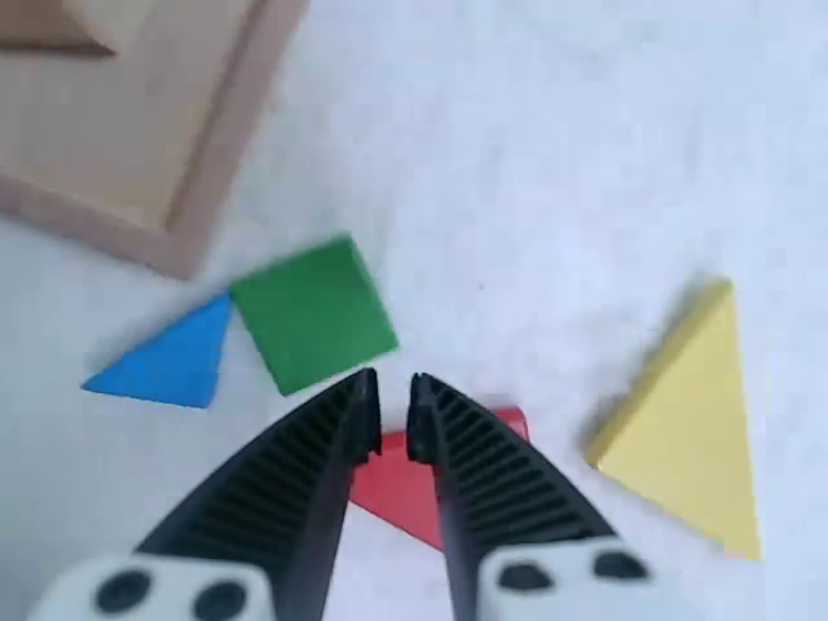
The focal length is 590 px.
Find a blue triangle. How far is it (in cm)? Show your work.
Position in the image: (162, 364)
Edges: (154, 336), (198, 407)
Apparent size = sqrt((198 - 154)^2 + (407 - 336)^2) = 84 px
Actual size: about 2.4 cm
Depth = focal length * actual size / apparent size = 590 * 2.4 / 84 = 16.9 cm
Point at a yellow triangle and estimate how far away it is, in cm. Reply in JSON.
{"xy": [686, 419], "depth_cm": 17.2}
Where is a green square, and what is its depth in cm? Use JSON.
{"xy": [313, 312], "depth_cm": 16.5}
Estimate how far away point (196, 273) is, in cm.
16.6
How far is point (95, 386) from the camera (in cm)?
16.5
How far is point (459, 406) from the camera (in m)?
0.12
